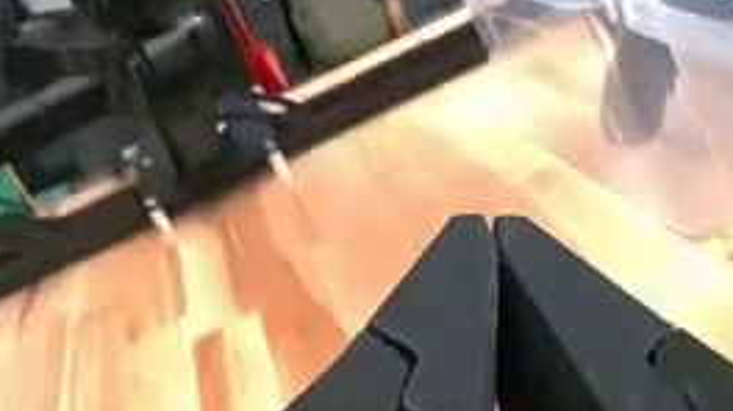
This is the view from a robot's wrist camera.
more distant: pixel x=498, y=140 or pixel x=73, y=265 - Pixel x=73, y=265.
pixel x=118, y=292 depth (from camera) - 67.9cm.
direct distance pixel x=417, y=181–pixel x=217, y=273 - 15.3cm.
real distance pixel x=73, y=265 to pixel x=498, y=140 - 36.7cm.
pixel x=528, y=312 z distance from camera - 8.2cm.
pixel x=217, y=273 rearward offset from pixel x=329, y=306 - 10.2cm.
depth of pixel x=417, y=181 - 64.0cm.
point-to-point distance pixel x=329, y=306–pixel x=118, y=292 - 20.9cm.
